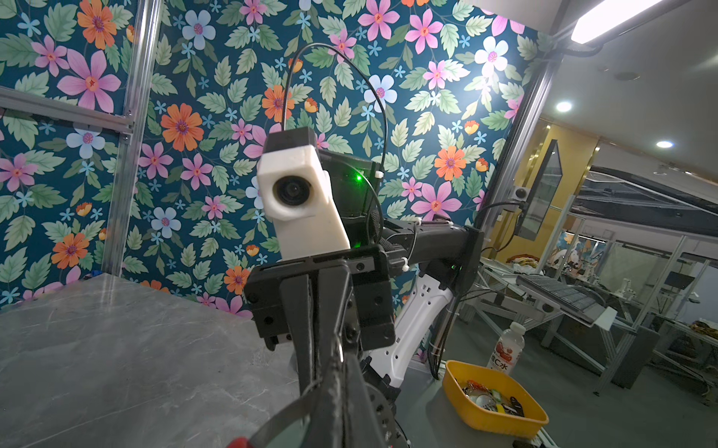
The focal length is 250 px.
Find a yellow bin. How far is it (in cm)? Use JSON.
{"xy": [519, 426], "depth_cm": 60.2}
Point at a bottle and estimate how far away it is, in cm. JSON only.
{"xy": [509, 346], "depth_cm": 79.5}
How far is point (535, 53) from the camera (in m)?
0.659
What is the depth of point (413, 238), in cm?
32.9
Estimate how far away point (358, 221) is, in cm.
25.6
